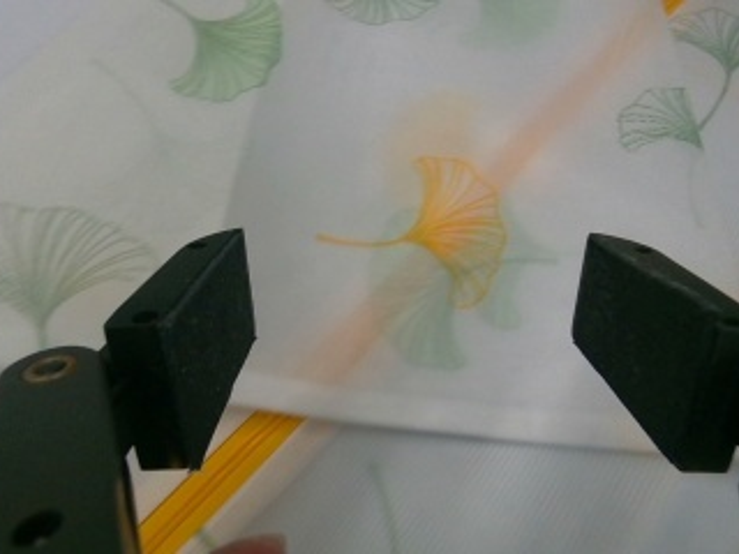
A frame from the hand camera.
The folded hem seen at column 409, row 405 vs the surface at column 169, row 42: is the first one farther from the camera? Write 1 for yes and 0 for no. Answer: 0
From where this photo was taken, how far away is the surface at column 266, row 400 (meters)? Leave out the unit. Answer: 0.146
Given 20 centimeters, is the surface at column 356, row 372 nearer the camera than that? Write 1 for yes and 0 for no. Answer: 1
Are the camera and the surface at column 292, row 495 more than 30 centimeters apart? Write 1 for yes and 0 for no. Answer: 0
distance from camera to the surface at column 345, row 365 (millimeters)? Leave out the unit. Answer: 149
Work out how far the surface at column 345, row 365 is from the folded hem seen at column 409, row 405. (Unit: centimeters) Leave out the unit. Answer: 2.2
